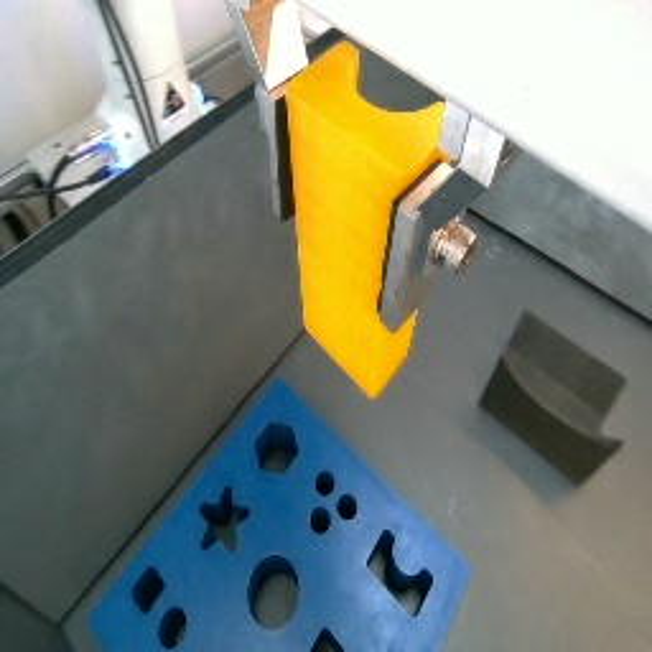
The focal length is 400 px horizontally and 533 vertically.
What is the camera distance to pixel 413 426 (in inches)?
17.95

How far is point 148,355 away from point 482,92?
0.393 metres

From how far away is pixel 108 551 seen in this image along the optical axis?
0.384 metres

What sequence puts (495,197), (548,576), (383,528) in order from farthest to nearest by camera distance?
1. (495,197)
2. (548,576)
3. (383,528)

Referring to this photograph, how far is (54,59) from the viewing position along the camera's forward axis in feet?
2.367

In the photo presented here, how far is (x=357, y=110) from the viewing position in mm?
120

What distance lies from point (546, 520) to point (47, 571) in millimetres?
481

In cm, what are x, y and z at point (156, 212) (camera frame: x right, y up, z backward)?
(-16.7, 9.0, -41.1)

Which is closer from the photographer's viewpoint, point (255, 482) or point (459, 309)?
point (255, 482)

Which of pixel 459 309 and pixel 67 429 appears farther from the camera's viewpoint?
pixel 459 309

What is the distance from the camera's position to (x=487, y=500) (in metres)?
0.415

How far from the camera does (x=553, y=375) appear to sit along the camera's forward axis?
18.67 inches

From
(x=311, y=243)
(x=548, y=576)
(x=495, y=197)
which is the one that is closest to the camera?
(x=311, y=243)

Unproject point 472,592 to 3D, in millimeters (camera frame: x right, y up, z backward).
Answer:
(146, -187, -375)

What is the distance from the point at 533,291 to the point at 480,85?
0.544m

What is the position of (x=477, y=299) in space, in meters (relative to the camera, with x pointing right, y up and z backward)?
(0.218, 0.030, -0.544)

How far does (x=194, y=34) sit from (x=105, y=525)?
83.4cm

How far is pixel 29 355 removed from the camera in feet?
1.142

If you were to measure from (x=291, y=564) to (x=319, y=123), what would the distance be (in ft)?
0.977

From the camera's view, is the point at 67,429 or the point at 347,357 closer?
the point at 347,357

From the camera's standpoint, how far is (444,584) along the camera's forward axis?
13.10 inches

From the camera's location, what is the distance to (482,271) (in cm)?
56.9

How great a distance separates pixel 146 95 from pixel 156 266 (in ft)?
0.748
